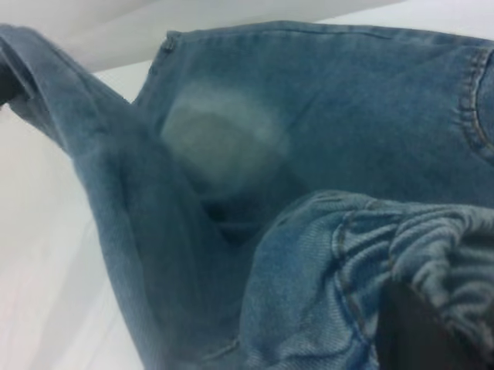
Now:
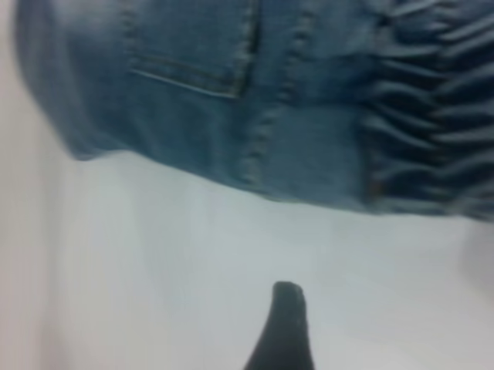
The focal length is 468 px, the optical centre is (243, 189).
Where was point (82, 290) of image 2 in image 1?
[85, 353]
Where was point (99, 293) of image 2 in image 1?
[107, 359]
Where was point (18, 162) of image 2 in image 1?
[51, 219]
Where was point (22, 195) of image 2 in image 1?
[43, 249]
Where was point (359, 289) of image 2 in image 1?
out of view
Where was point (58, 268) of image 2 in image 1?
[62, 326]
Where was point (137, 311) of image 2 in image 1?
out of view
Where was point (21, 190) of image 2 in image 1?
[43, 244]
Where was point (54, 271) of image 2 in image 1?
[56, 328]
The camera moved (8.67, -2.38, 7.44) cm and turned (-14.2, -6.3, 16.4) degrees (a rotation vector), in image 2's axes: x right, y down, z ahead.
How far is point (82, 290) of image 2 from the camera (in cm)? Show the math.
Same point in image 1: (85, 353)
Lens distortion: small
Without the rotation = (85, 353) rotated by (14.2, 6.3, -16.4) degrees = (180, 257)
Shift in x = 180 - 82 = 98 px
Pixels from centre = 180 - 243 = -63 px
Depth = (focal length * move right - pixels from centre * move ahead) / shift = (468 * 8.67 - (-63) * 7.44) / 98 = (4057.56 - (-468.72)) / 98 = 4526.28 / 98 = 46.2 cm
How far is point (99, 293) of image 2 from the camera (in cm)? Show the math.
Same point in image 1: (107, 359)
Lens distortion: small
Without the rotation = (107, 359) rotated by (14.2, 6.3, -16.4) degrees = (200, 257)
Shift in x = 200 - 99 = 101 px
Pixels from centre = 200 - 243 = -43 px
Depth = (focal length * move right - pixels from centre * move ahead) / shift = (468 * 8.67 - (-43) * 7.44) / 101 = (4057.56 - (-319.92)) / 101 = 4377.48 / 101 = 43.3 cm
